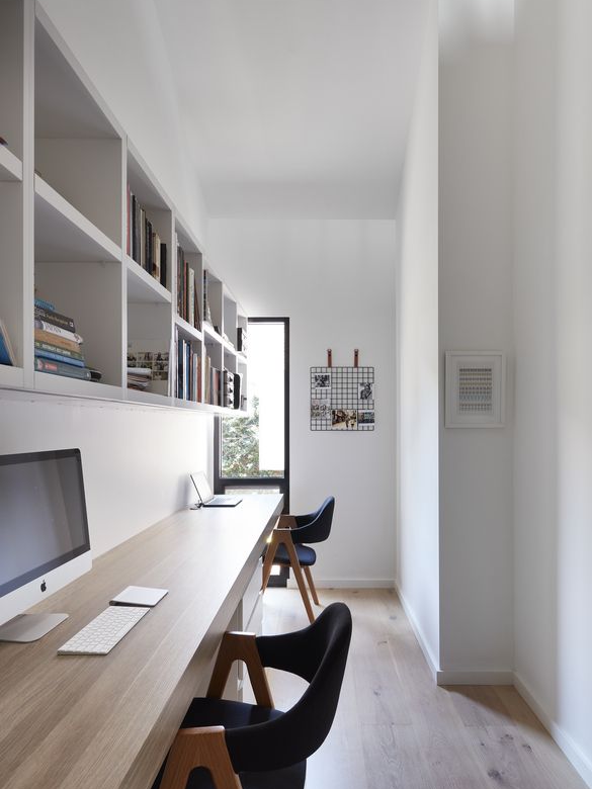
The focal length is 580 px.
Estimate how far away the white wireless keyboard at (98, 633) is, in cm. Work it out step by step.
Edges: (57, 653), (149, 609)
Physical size ≈ 23.7 cm
Size in the image = √((149 - 57)² + (653 - 609)²) = 102 px
Distance from the camera = focal length · physical size / size in the image = 580 · 23.7 / 102 = 134.8 cm
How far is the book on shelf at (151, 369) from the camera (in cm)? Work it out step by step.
Edges: (154, 346), (154, 393)
Physical size ≈ 18.1 cm
Size in the image = 393 - 346 = 47 px
Distance from the camera = focal length · physical size / size in the image = 580 · 18.1 / 47 = 223.4 cm
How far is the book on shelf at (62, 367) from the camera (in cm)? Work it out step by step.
Edges: (34, 363), (90, 375)
Physical size ≈ 13.3 cm
Size in the image = √((90 - 34)² + (375 - 363)²) = 57 px
Distance from the camera = focal length · physical size / size in the image = 580 · 13.3 / 57 = 135.3 cm
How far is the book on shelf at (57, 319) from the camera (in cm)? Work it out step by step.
Edges: (34, 310), (74, 325)
Physical size ≈ 9.8 cm
Size in the image = √((74 - 34)² + (325 - 310)²) = 43 px
Distance from the camera = focal length · physical size / size in the image = 580 · 9.8 / 43 = 132.2 cm
